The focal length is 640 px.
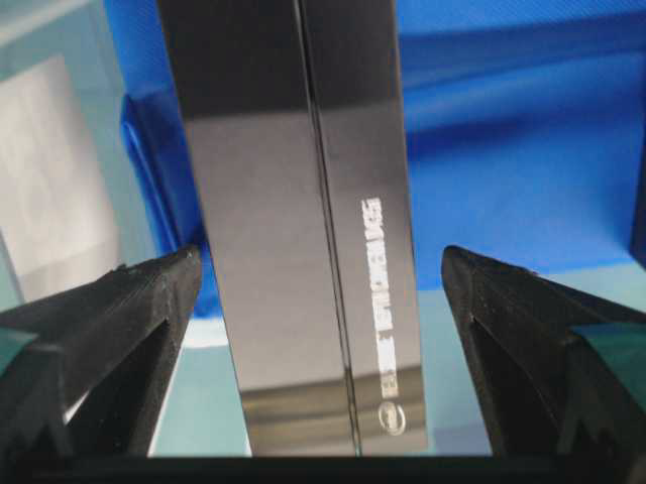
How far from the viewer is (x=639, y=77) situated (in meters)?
0.25

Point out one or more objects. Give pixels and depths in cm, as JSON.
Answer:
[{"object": "box", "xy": [303, 253], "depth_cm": 16.8}]

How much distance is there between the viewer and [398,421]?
0.637ft

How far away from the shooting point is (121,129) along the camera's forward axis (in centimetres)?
22.4

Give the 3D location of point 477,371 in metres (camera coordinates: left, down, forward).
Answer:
(-0.037, 0.030, 0.144)

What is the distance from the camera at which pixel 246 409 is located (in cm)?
18.8

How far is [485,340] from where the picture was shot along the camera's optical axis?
0.466ft

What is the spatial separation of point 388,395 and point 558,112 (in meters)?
0.14

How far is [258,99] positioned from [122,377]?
0.229 feet

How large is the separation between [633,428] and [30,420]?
0.09 meters

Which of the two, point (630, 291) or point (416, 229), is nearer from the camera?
point (416, 229)

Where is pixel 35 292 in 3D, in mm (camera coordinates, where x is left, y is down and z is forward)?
(70, 14, 162)

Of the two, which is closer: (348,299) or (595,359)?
(595,359)

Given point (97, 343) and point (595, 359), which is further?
point (97, 343)

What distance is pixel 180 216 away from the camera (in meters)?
0.26

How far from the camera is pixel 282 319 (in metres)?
0.17

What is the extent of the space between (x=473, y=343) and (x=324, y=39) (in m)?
0.08

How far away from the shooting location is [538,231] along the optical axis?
0.28m
